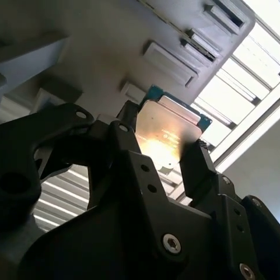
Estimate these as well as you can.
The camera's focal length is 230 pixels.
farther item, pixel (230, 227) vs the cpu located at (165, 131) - the cpu located at (165, 131)
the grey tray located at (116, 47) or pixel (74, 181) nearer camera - the grey tray located at (116, 47)
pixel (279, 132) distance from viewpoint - 122 cm
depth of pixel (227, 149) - 30 cm
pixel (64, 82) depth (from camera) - 25 cm
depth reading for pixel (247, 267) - 7 cm
